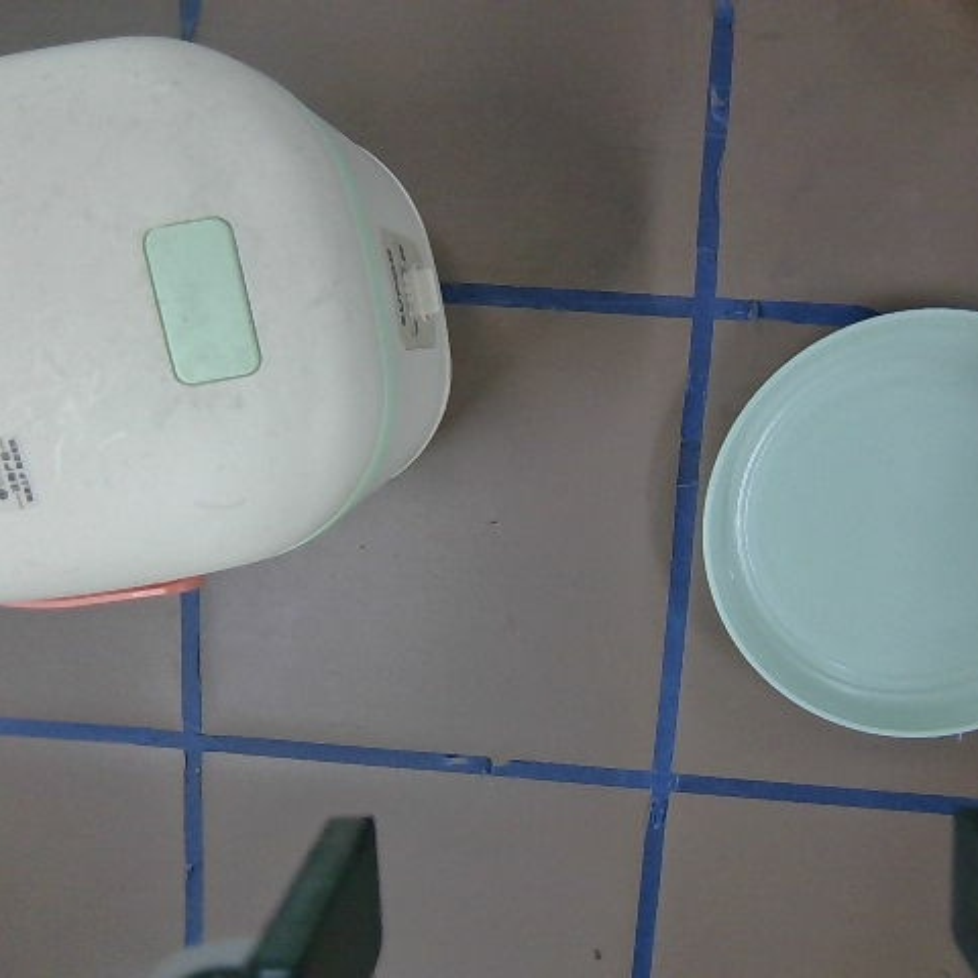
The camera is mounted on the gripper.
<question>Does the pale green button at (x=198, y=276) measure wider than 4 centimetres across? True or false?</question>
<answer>False.</answer>
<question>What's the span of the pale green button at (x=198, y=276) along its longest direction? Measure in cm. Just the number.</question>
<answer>4.5</answer>
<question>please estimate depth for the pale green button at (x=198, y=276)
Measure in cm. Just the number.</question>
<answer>26.9</answer>
